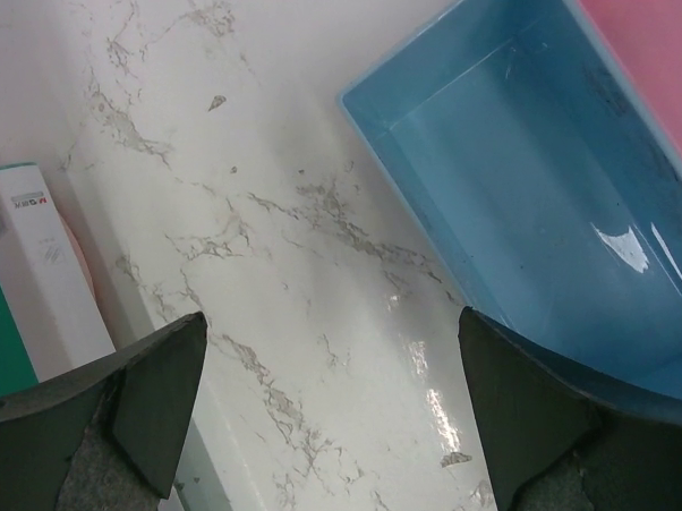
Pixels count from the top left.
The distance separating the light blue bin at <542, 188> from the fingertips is 0.123 m.
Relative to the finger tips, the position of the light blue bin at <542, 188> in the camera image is higher.
